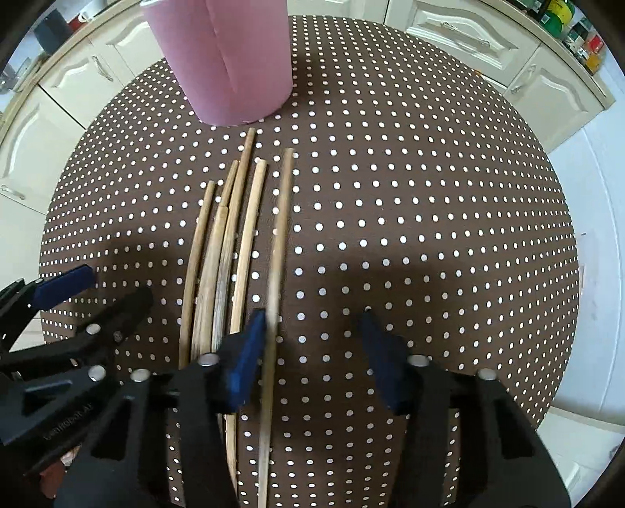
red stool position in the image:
Can't see any red stool
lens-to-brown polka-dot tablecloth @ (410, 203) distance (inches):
5.0
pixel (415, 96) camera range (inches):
5.8
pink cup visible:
Y
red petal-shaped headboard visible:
N
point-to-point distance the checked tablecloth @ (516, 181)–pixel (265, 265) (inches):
Checked tablecloth not found
